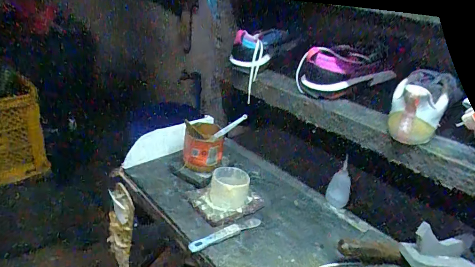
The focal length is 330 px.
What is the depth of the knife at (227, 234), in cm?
54.8
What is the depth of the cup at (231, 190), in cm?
61.4
